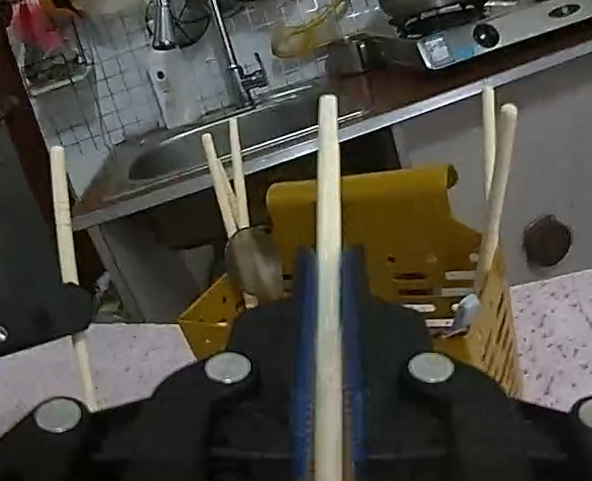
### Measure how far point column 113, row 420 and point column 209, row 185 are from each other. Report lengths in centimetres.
88 centimetres.

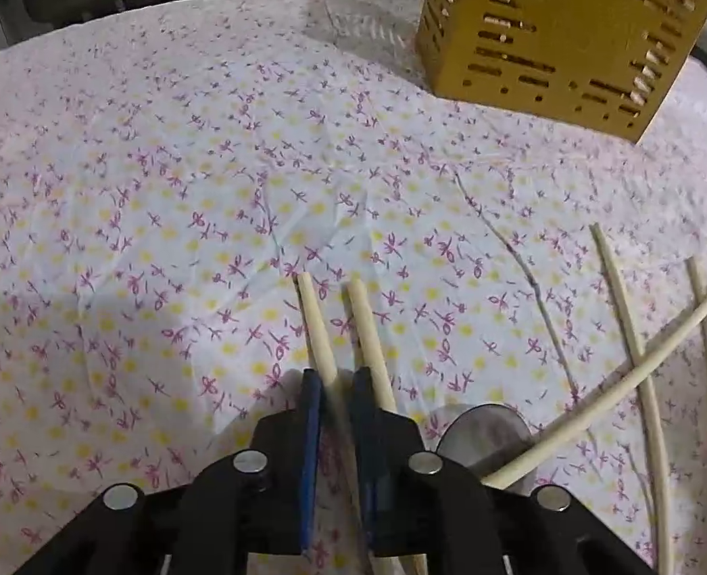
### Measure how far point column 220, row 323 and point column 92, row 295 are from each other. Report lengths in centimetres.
5 centimetres.

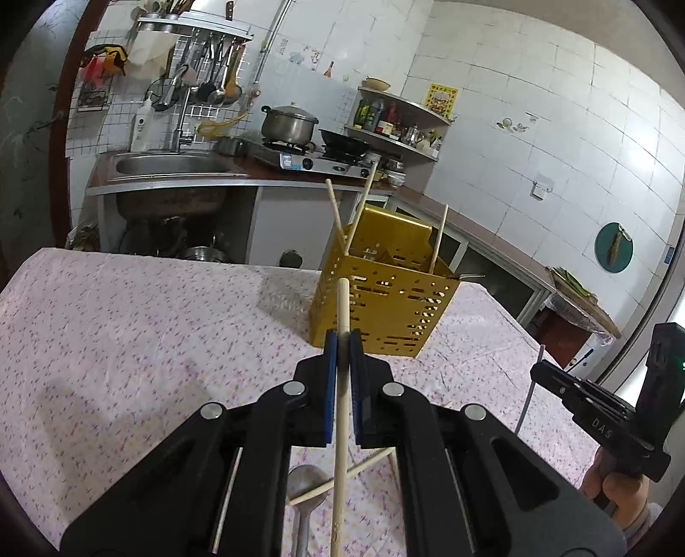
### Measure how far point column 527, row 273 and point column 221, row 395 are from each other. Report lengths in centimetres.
140 centimetres.

